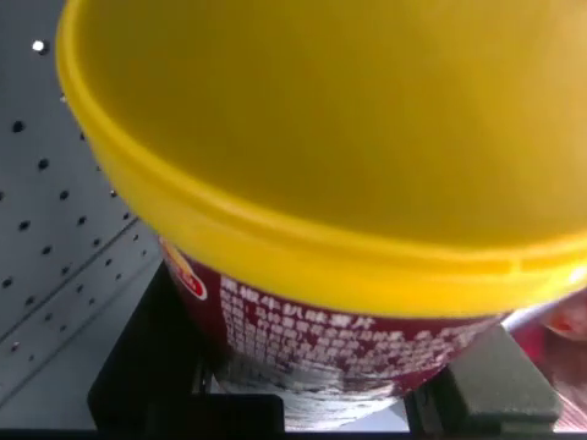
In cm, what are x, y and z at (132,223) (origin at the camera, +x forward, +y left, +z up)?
(28.7, 11.8, -0.2)

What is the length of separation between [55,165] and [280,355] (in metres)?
0.200

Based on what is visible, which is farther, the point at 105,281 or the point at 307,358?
the point at 105,281

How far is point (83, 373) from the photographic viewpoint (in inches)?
10.11

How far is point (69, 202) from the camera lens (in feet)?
0.754

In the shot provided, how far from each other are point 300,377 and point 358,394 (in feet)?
0.043

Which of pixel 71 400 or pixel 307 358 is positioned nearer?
pixel 307 358

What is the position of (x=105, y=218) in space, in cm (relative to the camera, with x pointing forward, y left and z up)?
(26.2, 12.7, 0.1)

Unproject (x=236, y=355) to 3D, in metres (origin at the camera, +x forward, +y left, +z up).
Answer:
(0.068, 0.010, -0.023)

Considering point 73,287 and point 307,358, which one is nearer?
point 307,358

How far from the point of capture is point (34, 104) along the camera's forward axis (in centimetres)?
17.9

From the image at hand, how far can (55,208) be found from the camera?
223 mm

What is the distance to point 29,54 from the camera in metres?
0.166

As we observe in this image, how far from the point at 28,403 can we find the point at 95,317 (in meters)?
0.065

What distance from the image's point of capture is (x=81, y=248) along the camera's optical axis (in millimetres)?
254

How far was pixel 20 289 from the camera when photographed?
22.7 centimetres

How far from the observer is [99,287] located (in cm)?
27.9

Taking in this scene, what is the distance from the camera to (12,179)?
19.0 centimetres

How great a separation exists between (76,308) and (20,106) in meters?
0.151

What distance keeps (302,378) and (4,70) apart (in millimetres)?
178

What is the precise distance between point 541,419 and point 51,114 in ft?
0.715
